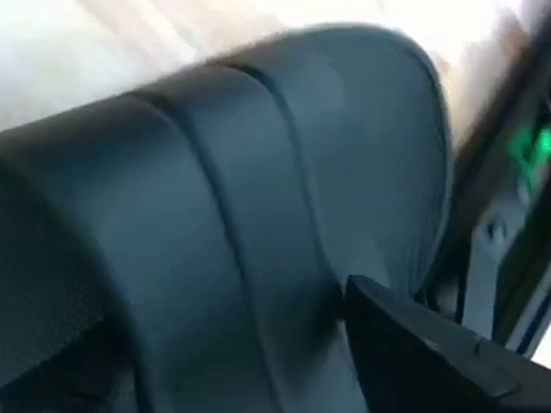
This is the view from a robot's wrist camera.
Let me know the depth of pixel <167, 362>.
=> 86 mm
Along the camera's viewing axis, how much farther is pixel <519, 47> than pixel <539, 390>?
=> 139 mm
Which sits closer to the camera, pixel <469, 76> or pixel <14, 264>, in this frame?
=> pixel <14, 264>
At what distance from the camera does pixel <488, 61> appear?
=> 190 mm
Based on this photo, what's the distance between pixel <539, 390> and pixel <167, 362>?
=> 57 mm
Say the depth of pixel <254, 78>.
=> 104 mm
